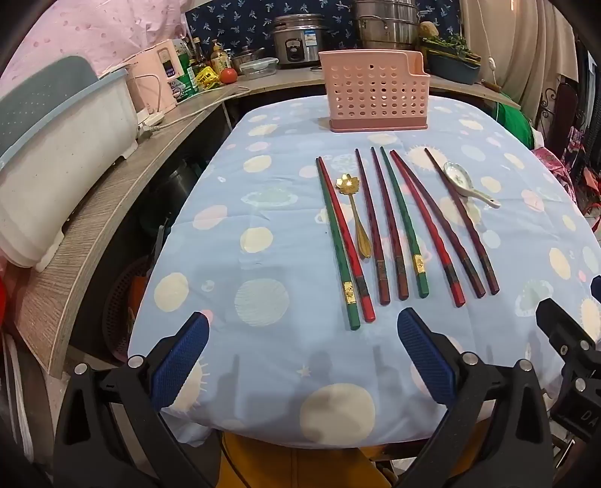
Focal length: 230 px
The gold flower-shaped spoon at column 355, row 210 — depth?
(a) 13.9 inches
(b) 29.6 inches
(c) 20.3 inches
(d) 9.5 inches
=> (d)
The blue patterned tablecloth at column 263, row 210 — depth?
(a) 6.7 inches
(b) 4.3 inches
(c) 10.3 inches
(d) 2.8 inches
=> (c)
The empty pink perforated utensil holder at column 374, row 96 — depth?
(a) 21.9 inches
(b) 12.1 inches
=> (b)
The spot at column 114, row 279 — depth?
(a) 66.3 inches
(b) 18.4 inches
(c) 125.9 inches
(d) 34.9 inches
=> (b)
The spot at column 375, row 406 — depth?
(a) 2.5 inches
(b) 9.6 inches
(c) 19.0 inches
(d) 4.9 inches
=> (d)
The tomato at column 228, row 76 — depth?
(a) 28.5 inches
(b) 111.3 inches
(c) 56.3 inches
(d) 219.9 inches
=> (a)
